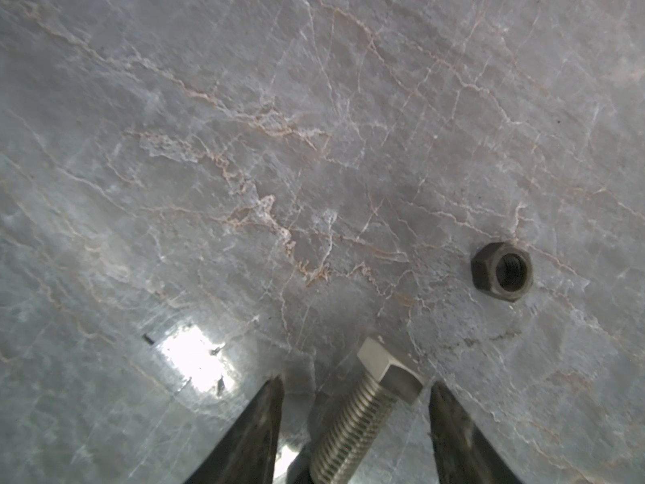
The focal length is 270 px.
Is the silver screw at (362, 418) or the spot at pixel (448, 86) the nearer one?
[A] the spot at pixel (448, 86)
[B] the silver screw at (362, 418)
[B] the silver screw at (362, 418)
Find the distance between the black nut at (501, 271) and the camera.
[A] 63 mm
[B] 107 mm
[B] 107 mm
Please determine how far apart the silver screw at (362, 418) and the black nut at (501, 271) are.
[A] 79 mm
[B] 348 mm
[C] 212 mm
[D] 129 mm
[A] 79 mm
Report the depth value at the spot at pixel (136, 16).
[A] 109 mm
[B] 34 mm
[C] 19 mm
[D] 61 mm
[A] 109 mm
